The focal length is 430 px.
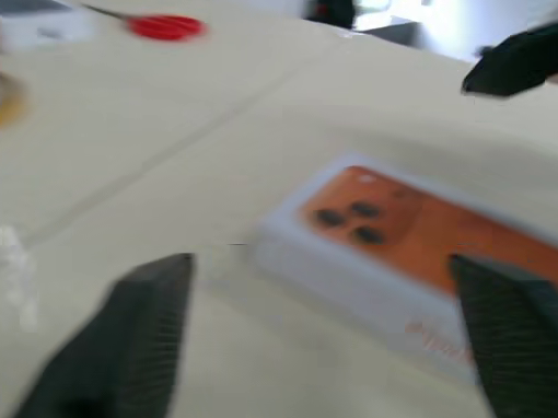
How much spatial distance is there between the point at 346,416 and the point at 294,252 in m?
0.071

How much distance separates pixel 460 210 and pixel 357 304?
8.7 cm

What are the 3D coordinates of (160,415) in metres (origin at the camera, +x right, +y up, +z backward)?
(-0.021, -0.036, -0.074)

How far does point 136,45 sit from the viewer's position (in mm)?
455

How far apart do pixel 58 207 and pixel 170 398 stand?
16.7 cm

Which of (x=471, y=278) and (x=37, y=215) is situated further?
(x=37, y=215)

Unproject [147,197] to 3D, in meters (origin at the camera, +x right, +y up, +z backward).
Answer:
(-0.071, 0.006, -0.234)

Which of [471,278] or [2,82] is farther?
[2,82]

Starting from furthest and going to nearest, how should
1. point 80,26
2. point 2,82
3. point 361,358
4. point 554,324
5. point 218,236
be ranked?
1. point 80,26
2. point 2,82
3. point 218,236
4. point 361,358
5. point 554,324

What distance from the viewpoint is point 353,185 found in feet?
0.756

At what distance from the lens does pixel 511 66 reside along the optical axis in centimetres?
21.3

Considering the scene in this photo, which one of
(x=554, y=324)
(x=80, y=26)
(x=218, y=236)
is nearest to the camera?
(x=554, y=324)

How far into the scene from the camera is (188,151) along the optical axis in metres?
0.282

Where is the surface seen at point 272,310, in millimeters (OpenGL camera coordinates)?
(-2, -43, -179)

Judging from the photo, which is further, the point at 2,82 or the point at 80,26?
the point at 80,26

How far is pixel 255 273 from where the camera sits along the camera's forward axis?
0.197 meters

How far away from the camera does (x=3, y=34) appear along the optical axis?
1.238 feet

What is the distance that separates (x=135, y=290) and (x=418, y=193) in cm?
18.9

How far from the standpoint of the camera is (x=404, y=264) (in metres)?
0.183

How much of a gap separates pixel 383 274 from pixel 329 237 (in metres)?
0.028

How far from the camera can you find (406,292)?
0.555ft

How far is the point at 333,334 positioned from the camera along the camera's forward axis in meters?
0.172

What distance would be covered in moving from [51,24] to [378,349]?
42.2 cm
